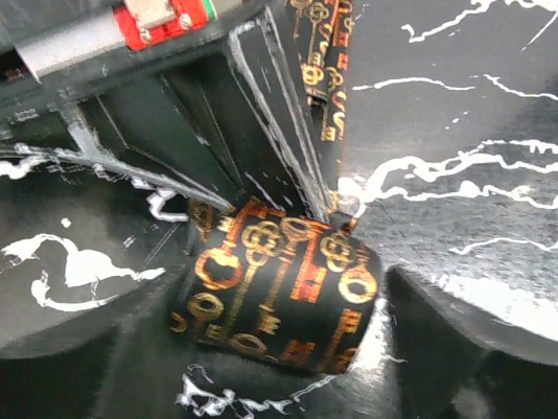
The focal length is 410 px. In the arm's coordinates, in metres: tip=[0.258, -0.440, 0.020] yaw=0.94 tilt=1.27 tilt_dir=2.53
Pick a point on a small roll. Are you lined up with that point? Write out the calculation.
Small roll: at (283, 287)
Going straight down, the gripper lands at: (299, 273)
Offset right in the picture ≈ -0.002 m
Offset up in the picture ≈ -0.014 m
Picture right, in the arm's axes = (cos(yaw), sin(yaw)) = (cos(0.94), sin(0.94)) = (0.590, 0.808)
Picture up, in the arm's axes = (-sin(yaw), cos(yaw)) = (-0.808, 0.590)
Move = offset right × picture right + offset up × picture up = -0.002 × (0.590, 0.808) + (-0.014) × (-0.808, 0.590) = (0.010, -0.010) m
Goal = tip + move = (0.258, -0.440) + (0.010, -0.010) = (0.268, -0.450) m
Length of the move = √(0.010² + (-0.010)²) = 0.014 m
Lined up (within 0.02 m)? 0.014 < 0.02, so yes
